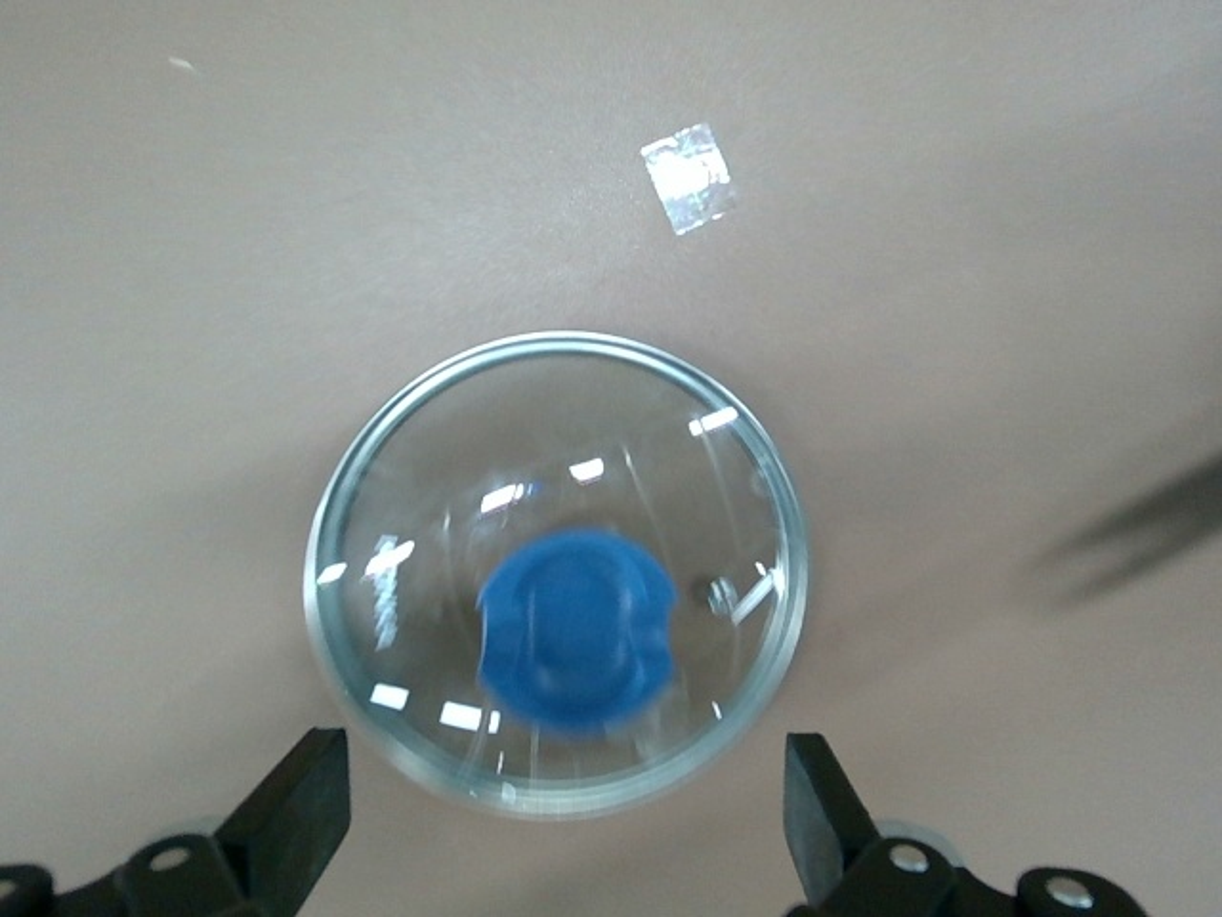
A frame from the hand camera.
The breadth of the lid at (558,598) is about 17.3cm.
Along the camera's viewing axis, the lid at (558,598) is 20.9cm out.
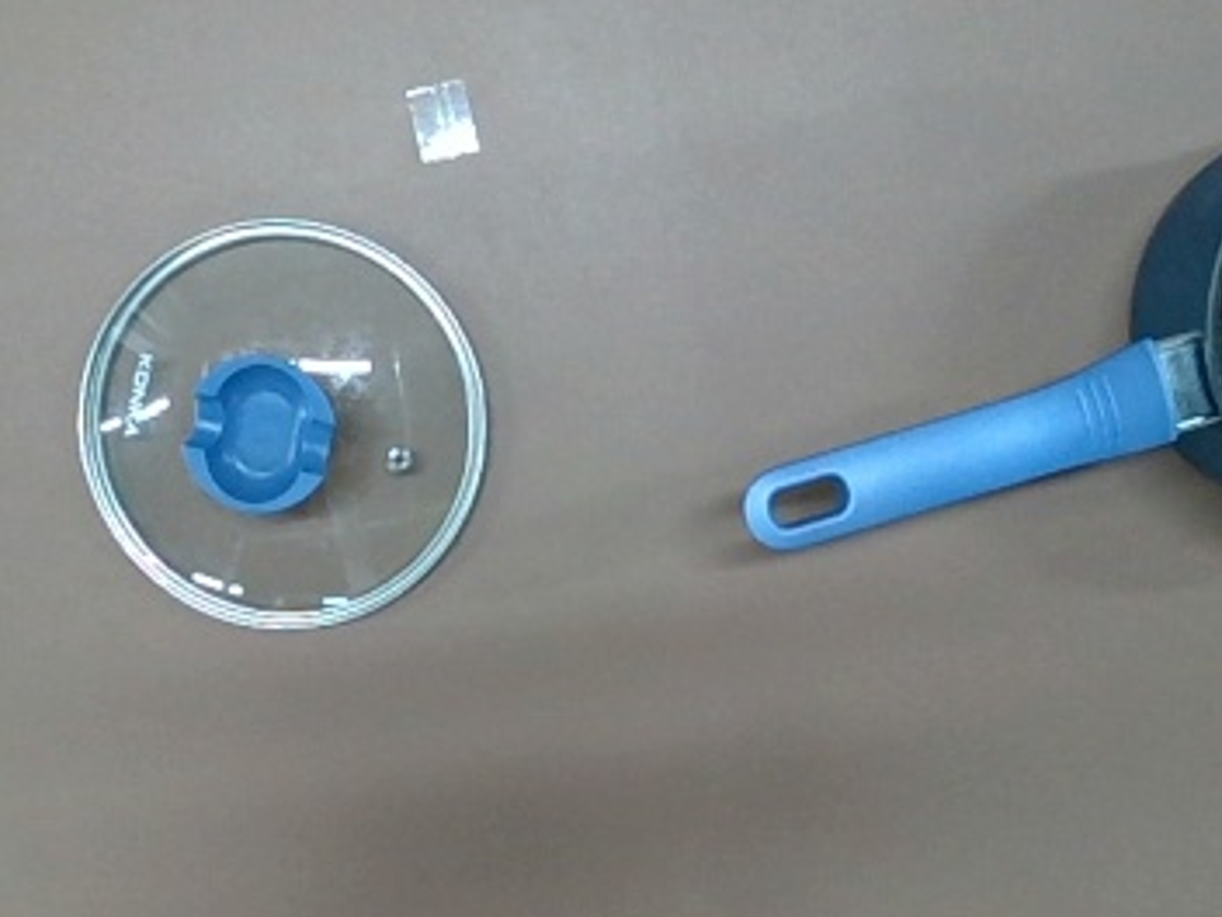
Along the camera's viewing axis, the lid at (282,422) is 51.8cm out.
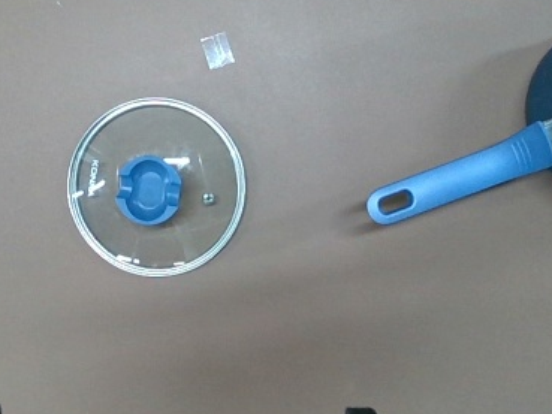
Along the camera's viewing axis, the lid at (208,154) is 55.3cm out.
